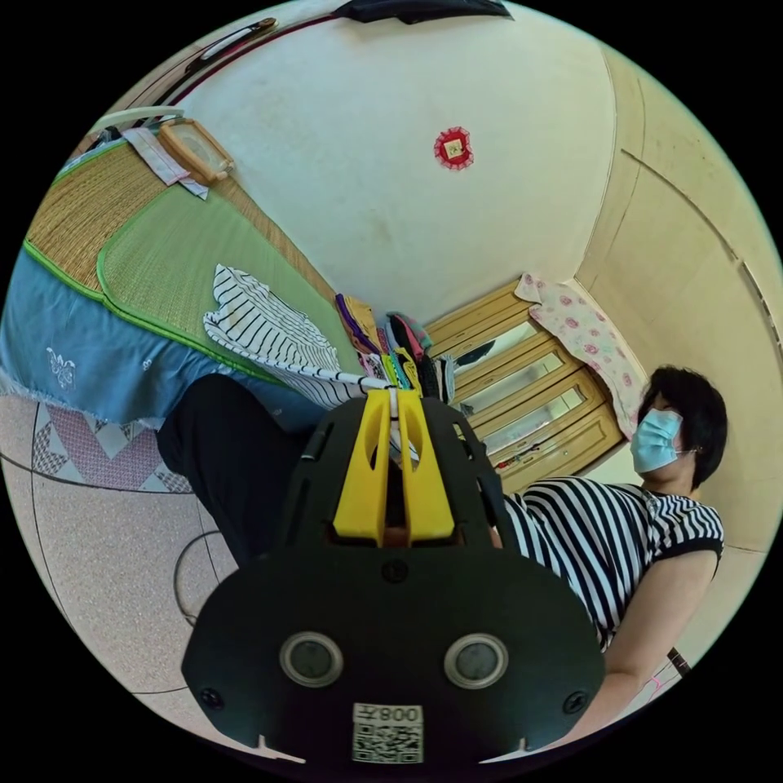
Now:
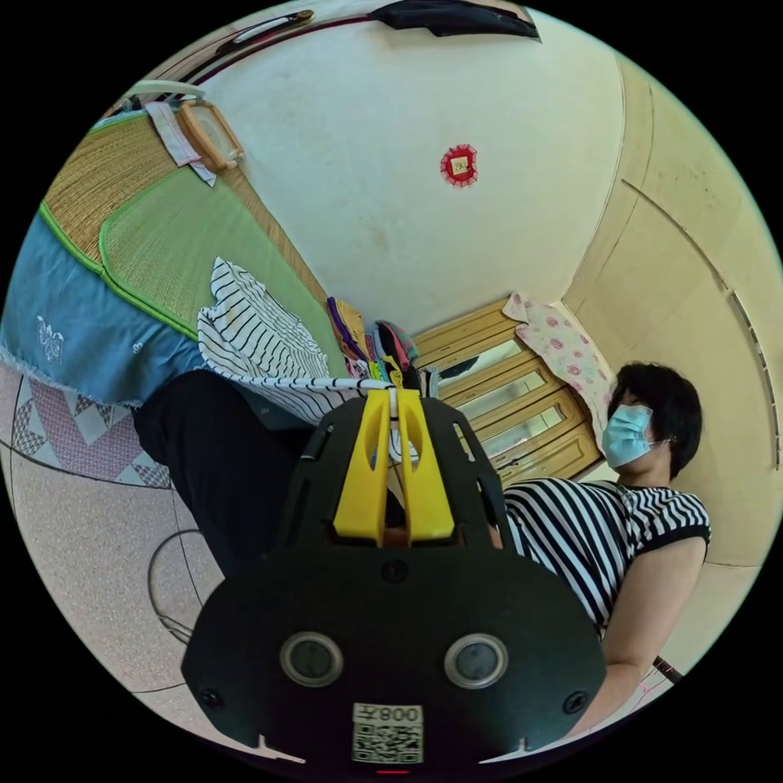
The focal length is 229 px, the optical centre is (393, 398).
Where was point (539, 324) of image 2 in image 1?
[553, 303]
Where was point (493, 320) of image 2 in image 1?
[507, 302]
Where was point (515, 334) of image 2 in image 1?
[530, 316]
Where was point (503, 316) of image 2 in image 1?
[516, 297]
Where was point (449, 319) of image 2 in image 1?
[460, 305]
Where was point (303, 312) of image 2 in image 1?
[310, 310]
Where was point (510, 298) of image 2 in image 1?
[521, 279]
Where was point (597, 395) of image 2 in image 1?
[616, 374]
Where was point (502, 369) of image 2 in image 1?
[519, 352]
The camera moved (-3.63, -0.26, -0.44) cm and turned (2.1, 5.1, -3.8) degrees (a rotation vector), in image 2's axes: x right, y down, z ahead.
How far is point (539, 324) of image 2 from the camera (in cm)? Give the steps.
Match in image 1: (553, 303)
Lens distortion: too large to triangulate
Estimated depth ≈ 266.3 cm
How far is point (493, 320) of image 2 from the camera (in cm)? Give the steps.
Match in image 1: (507, 302)
Lens distortion: too large to triangulate
Estimated depth ≈ 289.1 cm
